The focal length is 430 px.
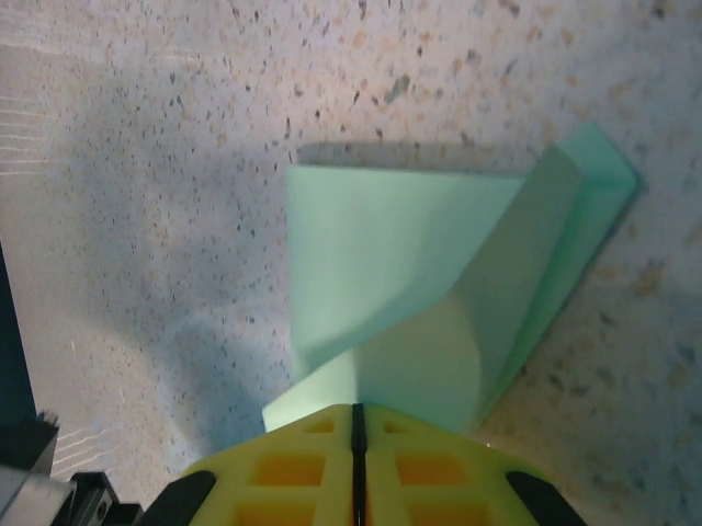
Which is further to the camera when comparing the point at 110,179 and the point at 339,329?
the point at 110,179

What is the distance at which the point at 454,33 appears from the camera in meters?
0.080

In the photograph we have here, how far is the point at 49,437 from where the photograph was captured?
0.335ft

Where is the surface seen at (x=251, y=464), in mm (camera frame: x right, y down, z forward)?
(-16, 31, 66)

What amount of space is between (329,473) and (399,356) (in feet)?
0.125

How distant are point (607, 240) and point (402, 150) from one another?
44 mm

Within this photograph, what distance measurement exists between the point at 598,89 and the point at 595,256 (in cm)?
2.6

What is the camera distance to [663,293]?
0.210 ft

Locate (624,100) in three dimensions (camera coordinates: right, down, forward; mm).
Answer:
(40, -25, 63)

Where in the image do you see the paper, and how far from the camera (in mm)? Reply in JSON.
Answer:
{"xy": [384, 252], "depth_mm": 99}

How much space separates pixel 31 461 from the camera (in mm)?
96

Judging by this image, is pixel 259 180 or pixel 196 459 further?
pixel 196 459

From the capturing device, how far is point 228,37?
0.131 m

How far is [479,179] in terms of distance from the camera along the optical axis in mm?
81

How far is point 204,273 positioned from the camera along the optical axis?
16.9 centimetres

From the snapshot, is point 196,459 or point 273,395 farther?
point 196,459

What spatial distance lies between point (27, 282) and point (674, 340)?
60.4cm

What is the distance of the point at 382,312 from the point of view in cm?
10.3
